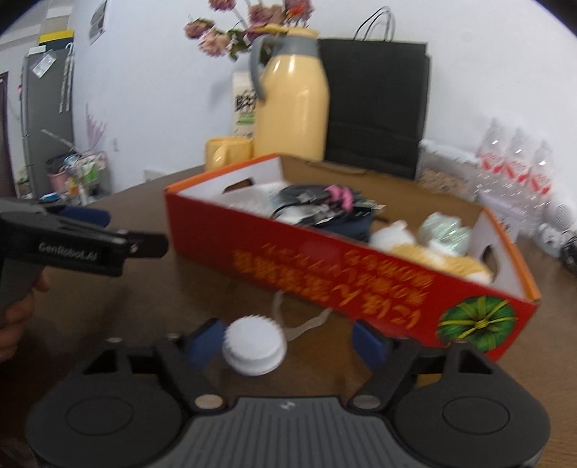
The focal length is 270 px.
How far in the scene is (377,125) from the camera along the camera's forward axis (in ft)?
1.520

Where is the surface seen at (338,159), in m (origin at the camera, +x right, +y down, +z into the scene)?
(0.106, -0.215, 0.540)

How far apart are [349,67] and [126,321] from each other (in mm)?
575

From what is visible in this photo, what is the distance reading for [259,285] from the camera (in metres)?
0.228

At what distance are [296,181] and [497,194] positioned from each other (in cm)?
41.7

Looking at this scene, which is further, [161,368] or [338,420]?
[161,368]

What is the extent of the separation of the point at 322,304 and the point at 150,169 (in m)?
1.279

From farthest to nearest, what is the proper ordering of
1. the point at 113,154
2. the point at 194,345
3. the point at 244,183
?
the point at 113,154
the point at 244,183
the point at 194,345

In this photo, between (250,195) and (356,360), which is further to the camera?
(250,195)

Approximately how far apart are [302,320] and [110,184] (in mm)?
1890

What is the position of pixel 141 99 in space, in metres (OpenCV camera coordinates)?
(-0.716, -0.783, 0.988)

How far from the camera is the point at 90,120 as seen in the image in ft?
4.583

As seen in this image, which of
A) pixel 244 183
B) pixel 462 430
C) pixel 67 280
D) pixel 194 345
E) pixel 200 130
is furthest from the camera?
pixel 200 130

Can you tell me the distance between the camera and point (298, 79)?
384 mm

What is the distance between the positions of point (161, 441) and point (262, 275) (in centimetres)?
18.2

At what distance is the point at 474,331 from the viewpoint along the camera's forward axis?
15.2 centimetres

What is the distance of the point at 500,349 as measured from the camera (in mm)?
147

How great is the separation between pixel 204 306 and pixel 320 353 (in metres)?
0.099

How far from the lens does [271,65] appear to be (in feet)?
1.269

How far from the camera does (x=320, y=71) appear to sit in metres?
0.397

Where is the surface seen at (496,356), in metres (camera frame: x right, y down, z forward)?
(0.160, 0.074, 0.151)

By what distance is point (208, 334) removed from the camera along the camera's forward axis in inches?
4.34

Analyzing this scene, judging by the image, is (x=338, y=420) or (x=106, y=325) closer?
(x=338, y=420)
